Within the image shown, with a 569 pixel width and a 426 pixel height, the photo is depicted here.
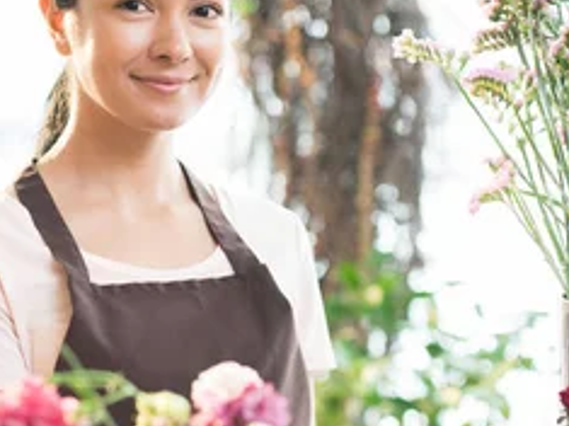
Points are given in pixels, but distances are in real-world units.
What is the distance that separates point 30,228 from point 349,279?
1.39 meters

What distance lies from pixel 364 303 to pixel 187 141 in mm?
662

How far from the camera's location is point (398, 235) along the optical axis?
3168mm

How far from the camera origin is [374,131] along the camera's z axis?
3106 mm

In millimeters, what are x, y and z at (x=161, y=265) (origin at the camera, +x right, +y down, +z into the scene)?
(-133, 56, 1738)

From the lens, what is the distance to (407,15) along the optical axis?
3083 mm

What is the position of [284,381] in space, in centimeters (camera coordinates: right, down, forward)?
(0, 18, 174)

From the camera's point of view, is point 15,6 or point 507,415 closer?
point 507,415

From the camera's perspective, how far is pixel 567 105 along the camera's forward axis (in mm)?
1338

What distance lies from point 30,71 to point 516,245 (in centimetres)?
133

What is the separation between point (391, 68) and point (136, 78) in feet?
4.92

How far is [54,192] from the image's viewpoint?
1740 millimetres

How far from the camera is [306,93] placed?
3.09 m

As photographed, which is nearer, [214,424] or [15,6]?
[214,424]

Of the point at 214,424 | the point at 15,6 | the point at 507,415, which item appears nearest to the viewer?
the point at 214,424

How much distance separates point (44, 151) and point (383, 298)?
1252 mm

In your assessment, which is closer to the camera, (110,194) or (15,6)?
(110,194)

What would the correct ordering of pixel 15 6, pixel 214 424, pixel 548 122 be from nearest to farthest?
1. pixel 214 424
2. pixel 548 122
3. pixel 15 6

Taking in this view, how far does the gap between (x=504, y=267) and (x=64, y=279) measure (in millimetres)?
1728

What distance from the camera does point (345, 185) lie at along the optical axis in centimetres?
312

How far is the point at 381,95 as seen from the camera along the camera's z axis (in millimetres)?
3094

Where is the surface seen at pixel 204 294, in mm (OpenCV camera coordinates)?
(-85, 86, 1720)

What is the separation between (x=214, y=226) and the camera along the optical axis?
5.88 feet
